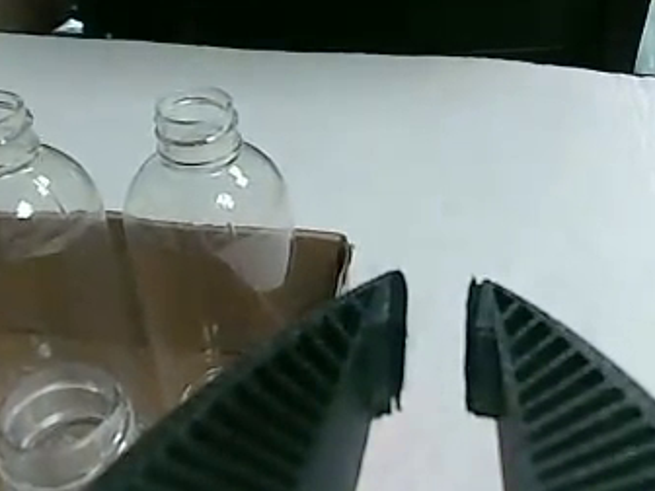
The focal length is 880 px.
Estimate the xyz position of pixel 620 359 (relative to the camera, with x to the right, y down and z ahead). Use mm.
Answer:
(102, 40, 300)

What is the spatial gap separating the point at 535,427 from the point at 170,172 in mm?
138

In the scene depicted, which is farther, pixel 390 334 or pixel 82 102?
pixel 82 102

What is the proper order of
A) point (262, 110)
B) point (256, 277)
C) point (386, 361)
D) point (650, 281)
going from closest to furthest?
point (386, 361) → point (256, 277) → point (650, 281) → point (262, 110)

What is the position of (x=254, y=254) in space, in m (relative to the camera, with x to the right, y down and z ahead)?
(-0.018, 0.002, 0.227)

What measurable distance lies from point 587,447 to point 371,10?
0.604 metres

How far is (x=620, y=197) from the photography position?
0.372 m

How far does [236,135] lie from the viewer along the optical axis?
21.7cm

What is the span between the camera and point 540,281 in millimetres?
333

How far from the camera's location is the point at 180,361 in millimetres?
262

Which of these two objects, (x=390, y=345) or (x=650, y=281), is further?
(x=650, y=281)

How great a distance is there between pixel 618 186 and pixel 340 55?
7.04 inches

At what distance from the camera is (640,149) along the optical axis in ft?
1.315

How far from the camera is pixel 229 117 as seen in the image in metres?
0.212

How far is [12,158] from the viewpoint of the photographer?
0.700 ft

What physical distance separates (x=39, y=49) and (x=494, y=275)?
28.9 cm

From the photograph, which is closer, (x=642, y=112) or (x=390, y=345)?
(x=390, y=345)

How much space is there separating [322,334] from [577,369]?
0.115 feet

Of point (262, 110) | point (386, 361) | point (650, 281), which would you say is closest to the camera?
point (386, 361)

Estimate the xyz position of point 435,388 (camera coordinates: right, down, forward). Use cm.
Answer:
(3.6, 4.7, 29.4)

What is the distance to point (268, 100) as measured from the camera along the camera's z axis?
0.446m

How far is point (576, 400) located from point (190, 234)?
0.444 feet

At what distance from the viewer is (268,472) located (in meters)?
0.097
